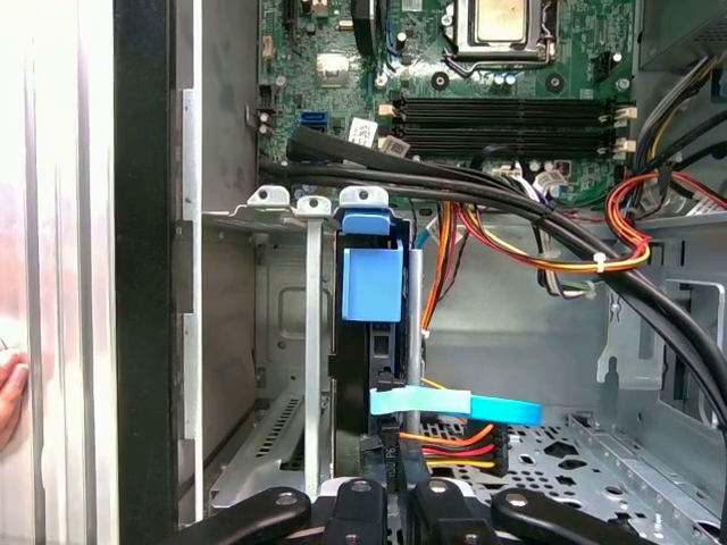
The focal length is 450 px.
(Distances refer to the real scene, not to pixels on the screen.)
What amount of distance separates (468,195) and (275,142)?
140 millimetres

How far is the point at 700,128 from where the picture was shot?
276 mm

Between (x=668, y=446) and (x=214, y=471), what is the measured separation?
0.807 feet

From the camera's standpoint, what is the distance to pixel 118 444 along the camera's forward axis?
0.150 m

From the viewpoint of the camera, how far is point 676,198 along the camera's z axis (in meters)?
0.283

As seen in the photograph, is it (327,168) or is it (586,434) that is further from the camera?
(586,434)

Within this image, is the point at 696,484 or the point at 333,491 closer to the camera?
the point at 333,491

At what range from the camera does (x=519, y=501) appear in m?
0.101

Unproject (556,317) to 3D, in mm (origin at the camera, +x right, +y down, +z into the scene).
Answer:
(136, 27, 316)

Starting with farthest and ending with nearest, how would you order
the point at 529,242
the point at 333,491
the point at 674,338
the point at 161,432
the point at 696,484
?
the point at 529,242
the point at 696,484
the point at 674,338
the point at 161,432
the point at 333,491

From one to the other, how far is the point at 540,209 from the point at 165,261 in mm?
185

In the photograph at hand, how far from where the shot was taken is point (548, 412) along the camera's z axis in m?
0.316

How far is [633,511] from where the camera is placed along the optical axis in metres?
0.205

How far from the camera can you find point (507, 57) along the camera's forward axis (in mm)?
290

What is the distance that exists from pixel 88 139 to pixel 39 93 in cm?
4.8

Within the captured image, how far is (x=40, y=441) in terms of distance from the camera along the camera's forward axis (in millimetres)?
335

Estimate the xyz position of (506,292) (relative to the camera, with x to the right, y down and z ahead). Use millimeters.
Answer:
(100, 10, 317)

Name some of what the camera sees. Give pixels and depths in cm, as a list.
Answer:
- disk (372,329): 16.6 cm
- drive cage (266,203): 16.1 cm
